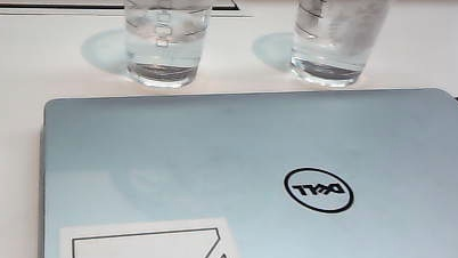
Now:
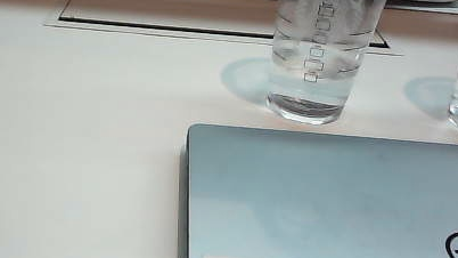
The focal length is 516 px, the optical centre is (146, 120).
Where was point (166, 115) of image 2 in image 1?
[25, 95]
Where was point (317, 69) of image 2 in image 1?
[166, 33]
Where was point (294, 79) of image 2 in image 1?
[149, 46]
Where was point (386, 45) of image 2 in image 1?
[237, 7]
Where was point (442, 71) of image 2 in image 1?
[285, 27]
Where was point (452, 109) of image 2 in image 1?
[293, 60]
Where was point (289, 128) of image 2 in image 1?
[145, 93]
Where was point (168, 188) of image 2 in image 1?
[27, 168]
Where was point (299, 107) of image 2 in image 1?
[157, 73]
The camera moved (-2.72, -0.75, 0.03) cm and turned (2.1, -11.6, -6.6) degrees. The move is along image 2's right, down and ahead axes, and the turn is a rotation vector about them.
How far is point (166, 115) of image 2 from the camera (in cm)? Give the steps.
Same point in image 1: (25, 95)
Lens distortion: small
Corrected for the turn = (25, 95) rotated by (-2.1, 11.6, 6.6) degrees = (134, 107)
Disparity in x = 134 - 166 = -32 px
Pixels from centre = 134 - 146 = -12 px
Depth = (focal length × move right - pixels from centre × move ahead) / disparity = (516 × (-2.72) - (-12) × 0.03) / (-32) = (-1403.52 - (-0.36)) / (-32) = -1403.16 / (-32) = 43.8 cm
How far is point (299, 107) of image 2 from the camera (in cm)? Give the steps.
Same point in image 1: (157, 73)
Lens distortion: small
Corrected for the turn = (157, 73) rotated by (-2.1, 11.6, 6.6) degrees = (267, 99)
Disparity in x = 267 - 299 = -32 px
Pixels from centre = 267 - 146 = 121 px
Depth = (focal length × move right - pixels from centre × move ahead) / disparity = (516 × (-2.72) - 121 × 0.03) / (-32) = (-1403.52 - 3.63) / (-32) = -1407.15 / (-32) = 44.0 cm
